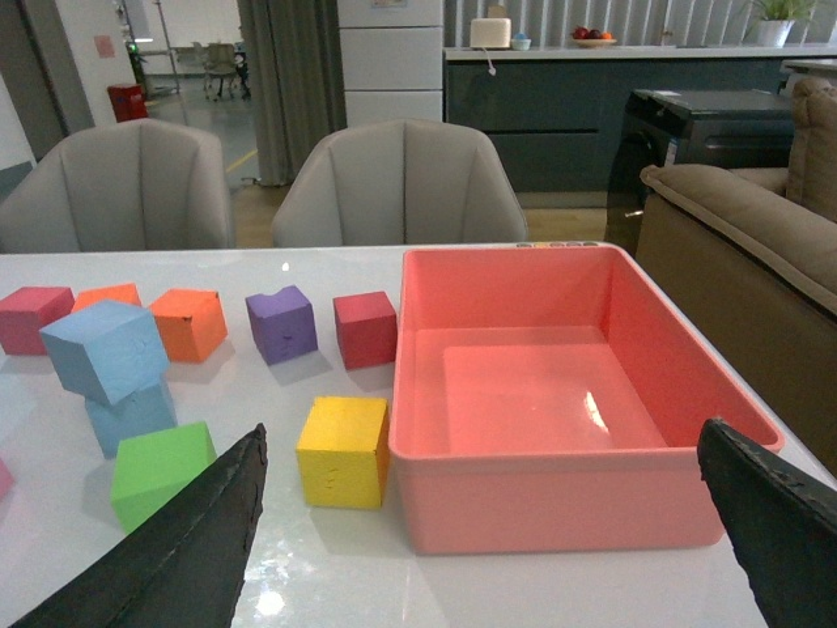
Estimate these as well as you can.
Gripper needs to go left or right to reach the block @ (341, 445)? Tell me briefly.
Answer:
Should be left.
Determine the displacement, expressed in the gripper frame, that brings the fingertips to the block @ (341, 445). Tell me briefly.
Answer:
Go 6.6 centimetres left, 20.1 centimetres down and 20.8 centimetres forward.
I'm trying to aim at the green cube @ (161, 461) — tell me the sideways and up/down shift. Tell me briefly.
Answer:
Go 19.2 centimetres left and 20.2 centimetres down.
